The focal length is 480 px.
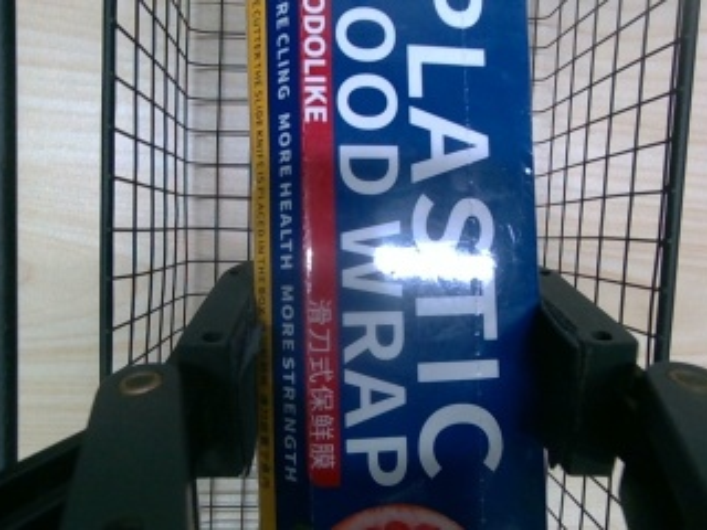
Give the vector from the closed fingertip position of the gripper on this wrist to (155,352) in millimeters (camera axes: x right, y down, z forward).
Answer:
(-87, 28, 78)

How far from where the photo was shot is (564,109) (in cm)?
20.6

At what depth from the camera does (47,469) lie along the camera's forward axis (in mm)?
60

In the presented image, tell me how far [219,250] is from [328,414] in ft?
0.447

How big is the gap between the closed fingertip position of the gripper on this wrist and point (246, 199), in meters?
0.100

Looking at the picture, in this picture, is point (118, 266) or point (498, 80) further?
point (118, 266)

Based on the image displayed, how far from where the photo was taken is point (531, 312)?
0.077 m

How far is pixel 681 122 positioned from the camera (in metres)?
0.127

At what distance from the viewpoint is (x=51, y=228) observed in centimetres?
18.9

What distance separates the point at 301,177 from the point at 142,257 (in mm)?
142

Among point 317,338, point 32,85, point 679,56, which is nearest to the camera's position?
point 317,338

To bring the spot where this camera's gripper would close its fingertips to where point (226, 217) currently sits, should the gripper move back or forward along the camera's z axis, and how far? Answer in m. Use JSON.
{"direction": "forward", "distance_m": 0.080}

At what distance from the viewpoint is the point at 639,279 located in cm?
21.7

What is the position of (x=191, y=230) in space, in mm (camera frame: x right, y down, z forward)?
(-66, -14, 192)

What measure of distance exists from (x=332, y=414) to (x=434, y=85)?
0.173 ft

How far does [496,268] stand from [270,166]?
3.8 cm

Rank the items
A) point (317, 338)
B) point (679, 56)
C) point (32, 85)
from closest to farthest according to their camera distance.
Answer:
point (317, 338)
point (679, 56)
point (32, 85)

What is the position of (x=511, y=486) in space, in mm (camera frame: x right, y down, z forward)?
(25, 35, 75)

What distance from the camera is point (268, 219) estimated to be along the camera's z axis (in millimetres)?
74

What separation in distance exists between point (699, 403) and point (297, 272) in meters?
0.056

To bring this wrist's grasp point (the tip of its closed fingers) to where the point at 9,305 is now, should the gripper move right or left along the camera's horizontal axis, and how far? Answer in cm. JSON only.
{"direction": "left", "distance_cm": 6.3}

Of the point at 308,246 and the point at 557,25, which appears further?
the point at 557,25

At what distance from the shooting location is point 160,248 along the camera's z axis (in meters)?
0.191

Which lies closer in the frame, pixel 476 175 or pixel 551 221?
pixel 476 175

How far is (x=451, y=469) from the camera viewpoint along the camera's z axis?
73mm

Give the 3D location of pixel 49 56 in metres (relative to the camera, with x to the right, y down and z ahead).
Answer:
(-0.119, -0.082, 0.183)
